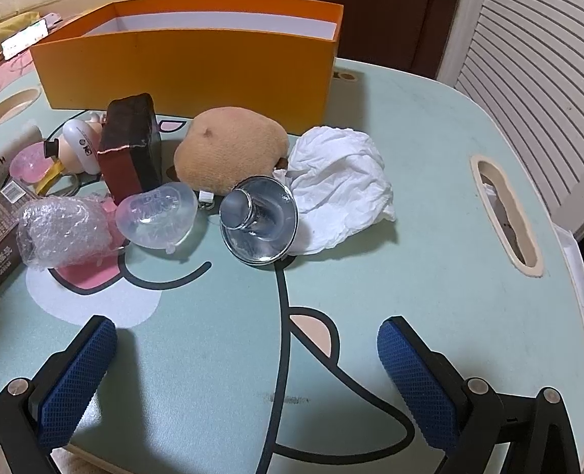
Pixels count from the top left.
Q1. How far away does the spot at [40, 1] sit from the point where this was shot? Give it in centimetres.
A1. 52.2cm.

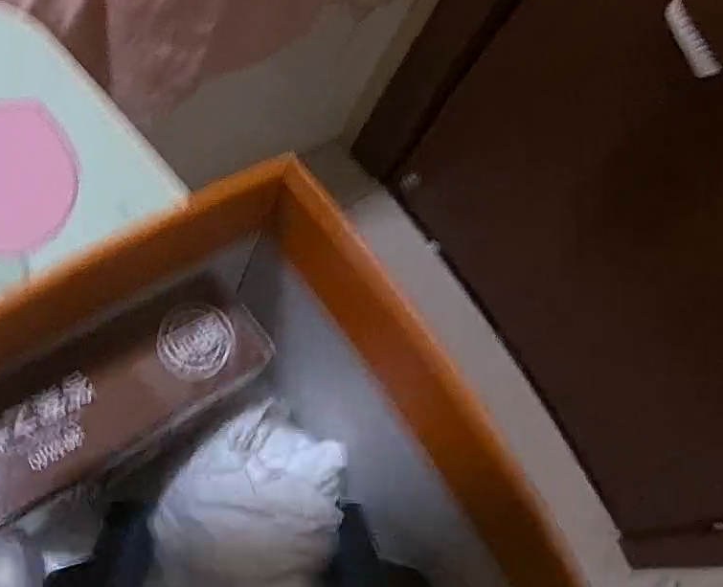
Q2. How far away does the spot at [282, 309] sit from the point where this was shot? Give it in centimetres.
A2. 10.2cm.

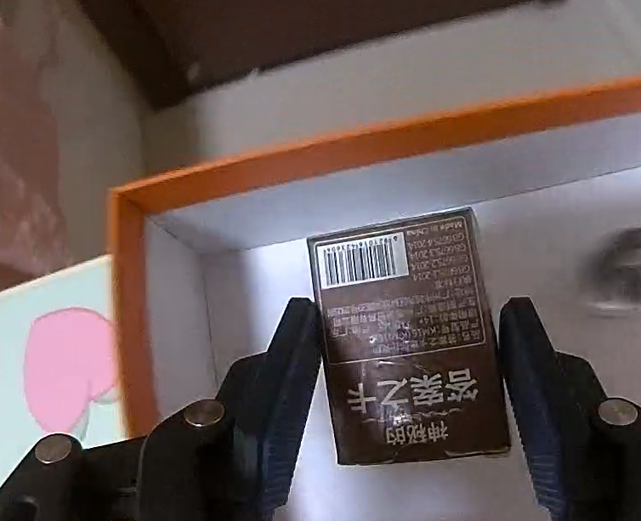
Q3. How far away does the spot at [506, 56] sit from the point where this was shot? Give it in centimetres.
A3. 82.5cm.

